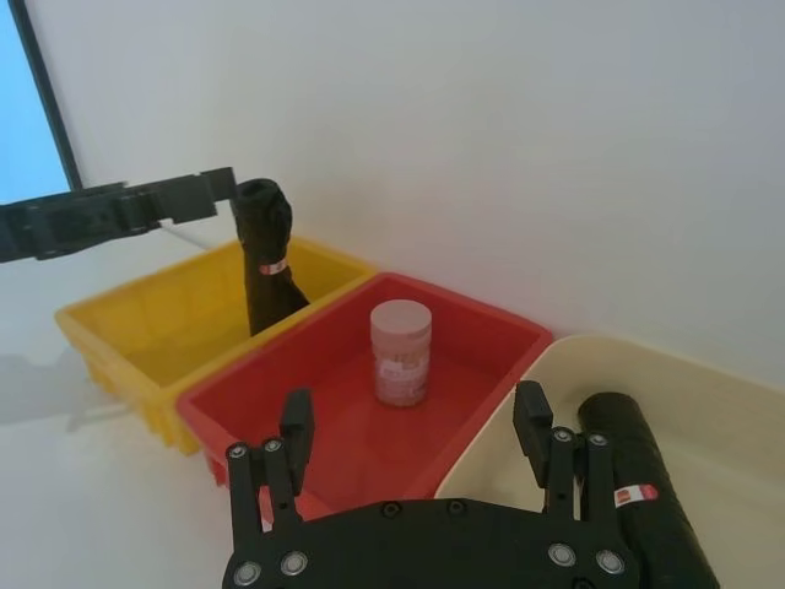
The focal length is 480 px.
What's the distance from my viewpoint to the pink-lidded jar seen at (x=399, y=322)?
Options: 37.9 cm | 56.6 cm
37.9 cm
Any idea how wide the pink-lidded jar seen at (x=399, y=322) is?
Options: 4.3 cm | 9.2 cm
4.3 cm
